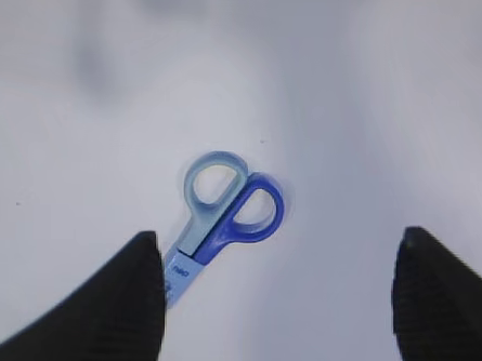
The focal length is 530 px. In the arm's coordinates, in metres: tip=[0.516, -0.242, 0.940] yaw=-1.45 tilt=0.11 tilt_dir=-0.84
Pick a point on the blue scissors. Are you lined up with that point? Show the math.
Blue scissors: pixel (220, 212)
Going straight down, the gripper lands at: (244, 79)
Error right in the picture ≈ -0.014 m
Error up in the picture ≈ -0.066 m
Picture right, in the arm's axes = (cos(yaw), sin(yaw)) = (cos(-1.45), sin(-1.45)) = (0.121, -0.993)
Picture up, in the arm's axes = (-sin(yaw), cos(yaw)) = (0.993, 0.121)
Move = error right · picture right + error up · picture up = -0.014 · (0.121, -0.993) + (-0.066) · (0.993, 0.121) = (-0.067, 0.006) m
New position = tip + move = (0.516, -0.242) + (-0.067, 0.006) = (0.449, -0.236) m
Length of the move = √((-0.067)² + 0.006²) = 0.067 m
Lined up (within 0.02 m)? 0.067 ≥ 0.02, so no
